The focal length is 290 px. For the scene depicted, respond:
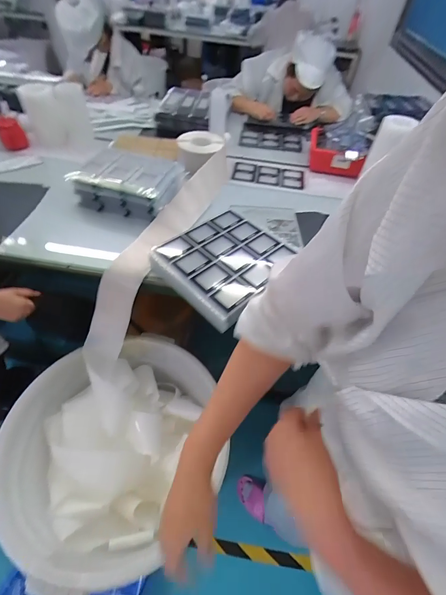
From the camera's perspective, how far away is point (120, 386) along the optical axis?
31.00 inches

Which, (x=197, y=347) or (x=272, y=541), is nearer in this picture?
(x=272, y=541)

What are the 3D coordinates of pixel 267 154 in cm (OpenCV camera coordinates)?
(18.4, -59.8, 121.4)

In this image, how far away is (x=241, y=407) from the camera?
388mm

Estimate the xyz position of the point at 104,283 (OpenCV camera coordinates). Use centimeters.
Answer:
(-30.3, -3.7, 74.4)

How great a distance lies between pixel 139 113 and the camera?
149.4cm

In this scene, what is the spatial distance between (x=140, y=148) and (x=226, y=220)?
64.6 cm

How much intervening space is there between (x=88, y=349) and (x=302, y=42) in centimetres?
125.5

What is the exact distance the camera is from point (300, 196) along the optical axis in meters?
1.021

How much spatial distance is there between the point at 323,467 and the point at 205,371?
532 mm

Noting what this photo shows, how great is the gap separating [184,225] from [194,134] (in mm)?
393

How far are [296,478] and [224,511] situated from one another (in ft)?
3.138

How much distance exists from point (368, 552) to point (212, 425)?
198mm

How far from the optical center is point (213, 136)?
41.56 inches

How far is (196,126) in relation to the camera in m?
1.286

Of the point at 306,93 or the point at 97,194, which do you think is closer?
the point at 97,194

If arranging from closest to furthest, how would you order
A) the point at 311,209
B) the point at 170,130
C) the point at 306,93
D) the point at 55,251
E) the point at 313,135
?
1. the point at 311,209
2. the point at 313,135
3. the point at 306,93
4. the point at 170,130
5. the point at 55,251

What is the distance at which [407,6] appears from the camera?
4.789ft

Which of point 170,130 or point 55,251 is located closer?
point 170,130

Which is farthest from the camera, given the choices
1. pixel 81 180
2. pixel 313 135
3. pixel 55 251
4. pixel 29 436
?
pixel 55 251

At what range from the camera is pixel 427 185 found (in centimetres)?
16.5

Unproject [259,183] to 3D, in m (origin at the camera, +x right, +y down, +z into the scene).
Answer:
(0.133, -0.420, 1.072)

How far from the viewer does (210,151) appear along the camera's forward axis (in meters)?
1.009
